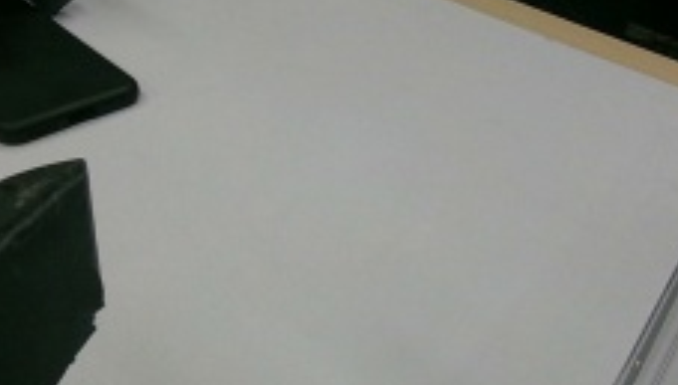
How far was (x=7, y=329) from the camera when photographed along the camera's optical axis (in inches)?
2.61

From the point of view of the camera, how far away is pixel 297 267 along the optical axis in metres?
0.264

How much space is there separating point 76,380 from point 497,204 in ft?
0.631

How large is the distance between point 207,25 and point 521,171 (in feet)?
0.756

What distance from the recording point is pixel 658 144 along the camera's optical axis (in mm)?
360

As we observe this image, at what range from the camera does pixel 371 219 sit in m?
0.292

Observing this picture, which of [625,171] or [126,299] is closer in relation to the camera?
[126,299]

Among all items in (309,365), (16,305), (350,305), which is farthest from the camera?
(350,305)

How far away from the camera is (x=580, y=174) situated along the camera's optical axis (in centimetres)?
33.2

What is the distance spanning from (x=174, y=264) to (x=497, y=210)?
0.481ft

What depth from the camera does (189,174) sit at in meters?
0.304

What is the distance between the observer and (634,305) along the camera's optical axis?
0.865 ft

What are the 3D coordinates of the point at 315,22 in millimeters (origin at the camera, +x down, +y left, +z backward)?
(-120, 17, -448)

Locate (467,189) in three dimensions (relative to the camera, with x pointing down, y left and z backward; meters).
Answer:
(-0.002, -0.062, -0.315)

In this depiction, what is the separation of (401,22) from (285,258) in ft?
0.832

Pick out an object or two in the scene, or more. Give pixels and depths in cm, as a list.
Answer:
- phone [13,64]: 35.0 cm

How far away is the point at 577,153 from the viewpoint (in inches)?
13.64

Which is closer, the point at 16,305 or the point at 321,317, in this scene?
the point at 16,305
